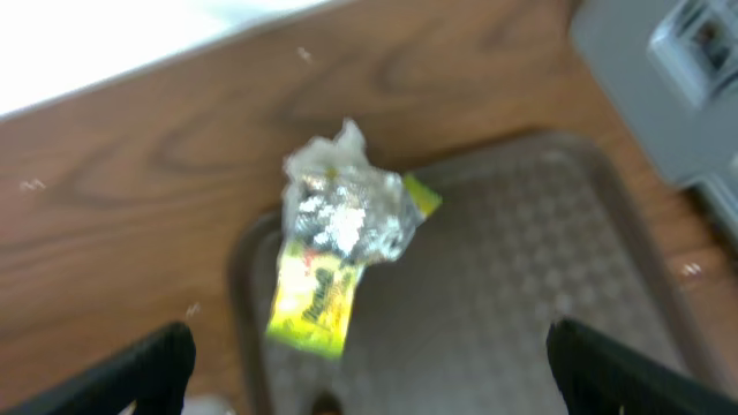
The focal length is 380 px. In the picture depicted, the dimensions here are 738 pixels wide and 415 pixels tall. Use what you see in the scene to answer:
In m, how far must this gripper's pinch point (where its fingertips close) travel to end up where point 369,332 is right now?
0.18

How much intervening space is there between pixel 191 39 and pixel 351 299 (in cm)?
27.7

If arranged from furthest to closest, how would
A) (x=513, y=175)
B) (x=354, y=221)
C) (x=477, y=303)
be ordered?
(x=513, y=175)
(x=477, y=303)
(x=354, y=221)

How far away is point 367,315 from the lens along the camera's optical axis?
270 mm

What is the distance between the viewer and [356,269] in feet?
0.85

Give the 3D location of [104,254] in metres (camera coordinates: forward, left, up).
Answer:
(0.298, 0.215, -0.037)

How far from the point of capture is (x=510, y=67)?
0.32 metres

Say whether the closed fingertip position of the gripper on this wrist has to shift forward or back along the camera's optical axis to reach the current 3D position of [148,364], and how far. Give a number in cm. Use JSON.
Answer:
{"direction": "back", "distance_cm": 1.9}

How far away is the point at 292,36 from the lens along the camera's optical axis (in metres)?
0.34

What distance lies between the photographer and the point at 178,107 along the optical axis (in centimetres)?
33.2

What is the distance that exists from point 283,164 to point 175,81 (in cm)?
13.6

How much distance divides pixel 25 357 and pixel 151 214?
13.6 centimetres

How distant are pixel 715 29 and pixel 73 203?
0.48 meters

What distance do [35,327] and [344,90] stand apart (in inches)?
12.11

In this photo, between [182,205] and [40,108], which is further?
[40,108]

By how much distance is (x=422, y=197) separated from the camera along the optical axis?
21.1cm

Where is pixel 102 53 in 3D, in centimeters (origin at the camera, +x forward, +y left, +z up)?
(32.3, 23.5, 13.5)

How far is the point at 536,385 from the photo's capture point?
250 mm

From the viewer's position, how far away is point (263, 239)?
0.29 m

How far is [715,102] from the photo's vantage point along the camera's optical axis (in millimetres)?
232

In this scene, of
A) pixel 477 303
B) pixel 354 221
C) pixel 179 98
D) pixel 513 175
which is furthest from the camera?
pixel 179 98

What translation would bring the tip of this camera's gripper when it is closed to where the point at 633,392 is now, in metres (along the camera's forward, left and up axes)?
(-0.029, -0.048, 0.001)

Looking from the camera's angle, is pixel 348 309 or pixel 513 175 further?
pixel 513 175

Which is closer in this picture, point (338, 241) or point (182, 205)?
point (338, 241)

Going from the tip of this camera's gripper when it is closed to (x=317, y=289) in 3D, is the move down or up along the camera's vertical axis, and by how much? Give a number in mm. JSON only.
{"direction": "down", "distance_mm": 23}

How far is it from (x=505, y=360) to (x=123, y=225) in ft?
1.02

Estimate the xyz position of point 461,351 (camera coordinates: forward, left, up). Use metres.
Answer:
(0.259, -0.062, -0.099)
